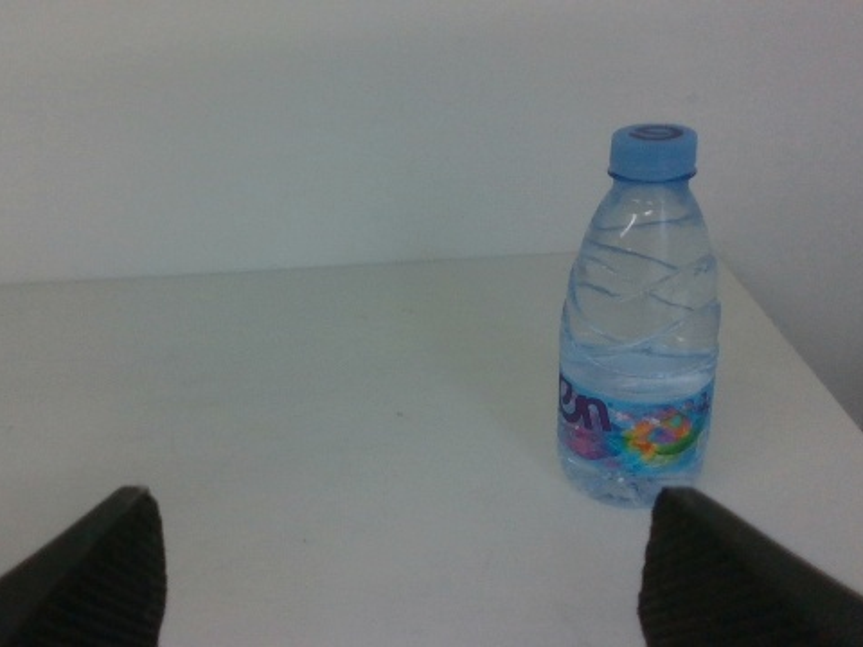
Which image half, right or left, should the arm drop a lid in so it shares a side with the blue cap at column 653, row 146?

Right.

For a product photo, which of the blue cap at column 653, row 146 or the bottle at column 640, row 306 would need the bigger light tent?

The bottle.

Scanning this image right to left, as in Arabic, would you reach the bottle at column 640, row 306 before or after the centre?

Before.

Lit by the same flash from equal distance, which of the blue cap at column 653, row 146 or the bottle at column 640, row 306 would block less of the light?

The blue cap.

